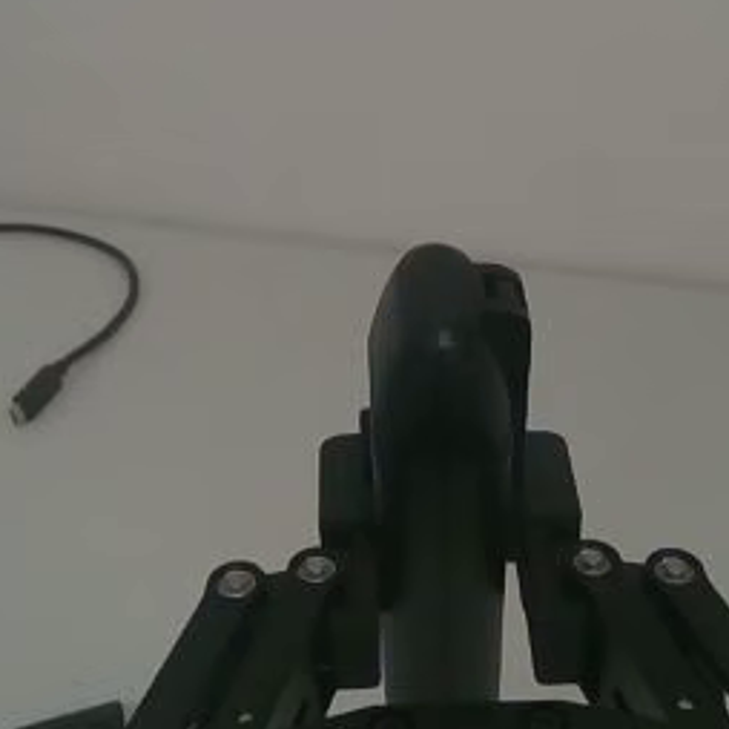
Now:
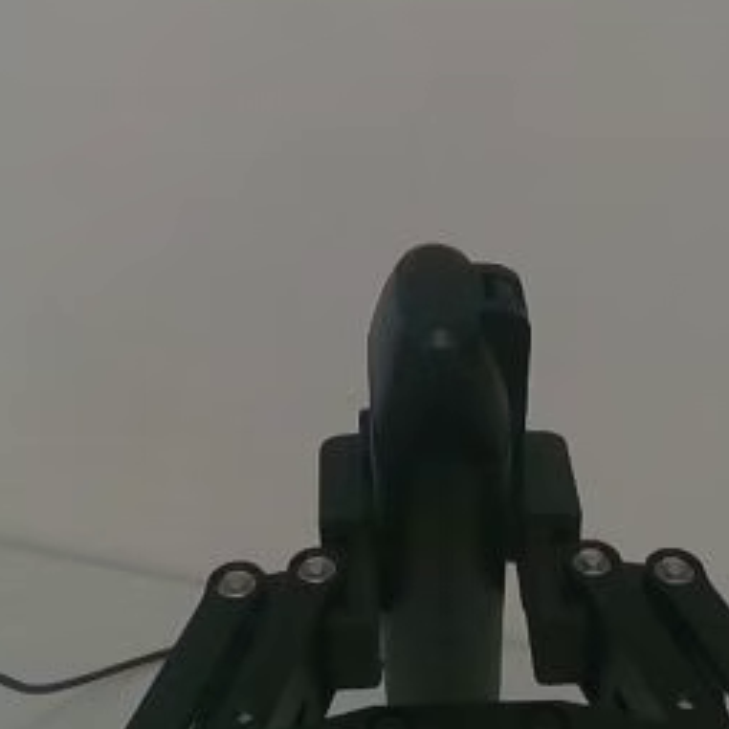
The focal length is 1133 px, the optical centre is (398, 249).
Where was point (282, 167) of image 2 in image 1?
out of view
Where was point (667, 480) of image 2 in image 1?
[403, 51]
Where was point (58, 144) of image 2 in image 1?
out of view
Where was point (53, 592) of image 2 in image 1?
out of view
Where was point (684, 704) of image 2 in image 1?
on the gripper
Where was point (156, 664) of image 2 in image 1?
out of view
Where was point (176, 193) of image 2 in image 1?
out of view
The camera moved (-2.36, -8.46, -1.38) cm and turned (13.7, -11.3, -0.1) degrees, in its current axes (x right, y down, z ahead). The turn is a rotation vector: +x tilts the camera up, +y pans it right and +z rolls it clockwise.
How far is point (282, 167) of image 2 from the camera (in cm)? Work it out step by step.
Same point in image 1: out of view, so can't triangulate
Depth ≈ 63.3 cm
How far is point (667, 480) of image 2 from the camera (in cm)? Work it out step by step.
Same point in image 1: (403, 51)
Lens distortion: small
Corrected for the turn = (403, 51) rotated by (-13.7, 11.3, 0.1) degrees = (629, 324)
Parallax in y = 324 − 480 = -156 px
Pixels from centre = 324 − 249 = 75 px
Depth = (focal length × move down − pixels from centre × move ahead) / parallax = (1133 × (-8.46) − 75 × (-1.38)) / (-156) = (-9585.18 − (-103.5)) / (-156) = -9481.68 / (-156) = 60.8 cm
